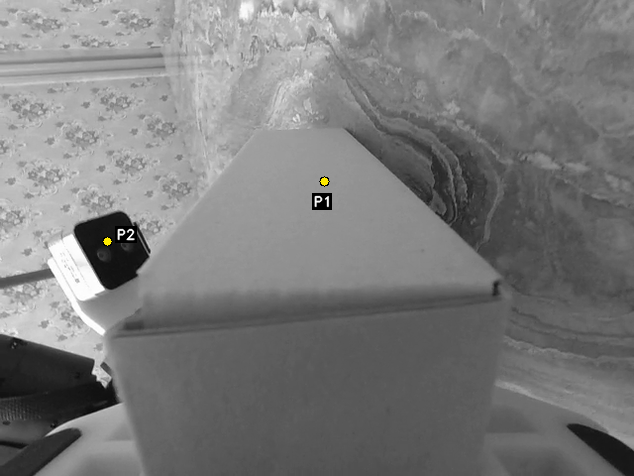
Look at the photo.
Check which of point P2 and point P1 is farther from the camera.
Point P2

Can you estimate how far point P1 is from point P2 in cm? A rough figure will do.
19 centimeters

